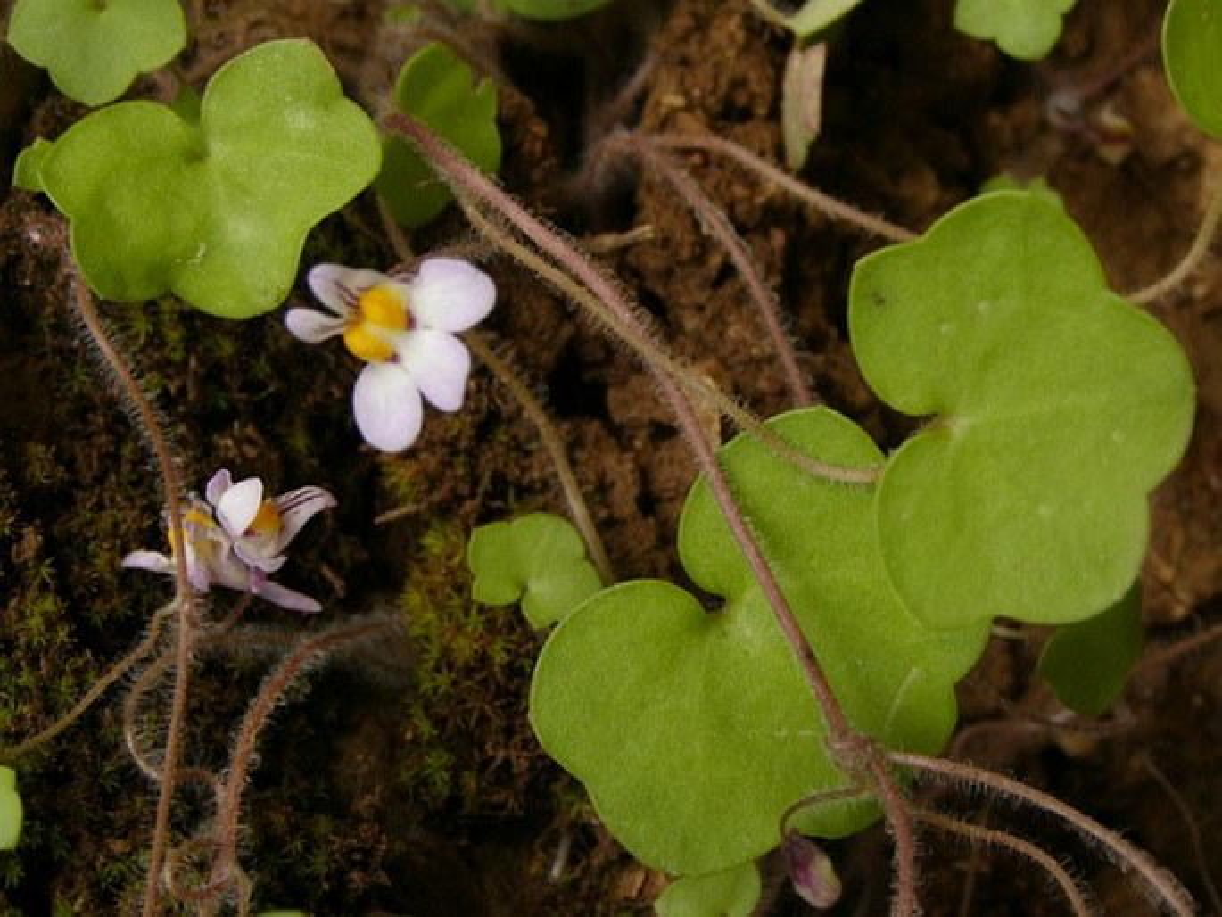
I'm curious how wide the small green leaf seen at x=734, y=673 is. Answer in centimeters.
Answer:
2.2 cm.
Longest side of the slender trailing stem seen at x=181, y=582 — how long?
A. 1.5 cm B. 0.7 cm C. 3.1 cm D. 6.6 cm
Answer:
C. 3.1 cm
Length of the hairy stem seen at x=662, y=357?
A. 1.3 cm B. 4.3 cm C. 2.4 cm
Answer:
C. 2.4 cm
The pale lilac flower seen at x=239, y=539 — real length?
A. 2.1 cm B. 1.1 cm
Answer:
B. 1.1 cm
